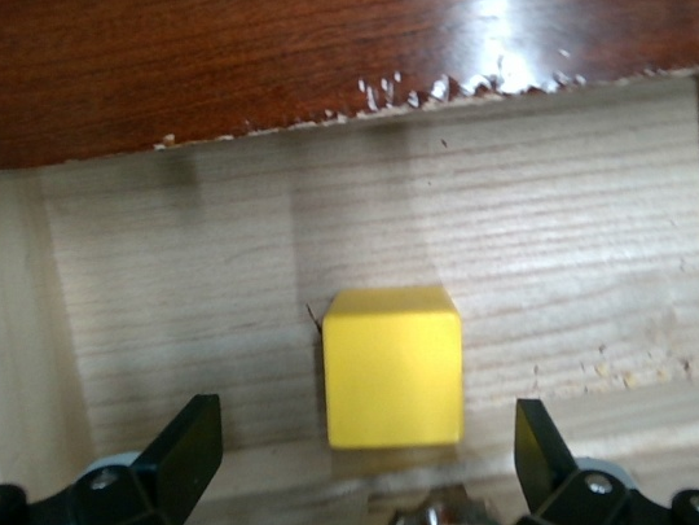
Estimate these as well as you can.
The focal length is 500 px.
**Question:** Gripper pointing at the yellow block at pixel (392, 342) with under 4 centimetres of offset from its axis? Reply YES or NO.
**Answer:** YES

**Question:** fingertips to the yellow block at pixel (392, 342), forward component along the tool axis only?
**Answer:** approximately 0.5 inches

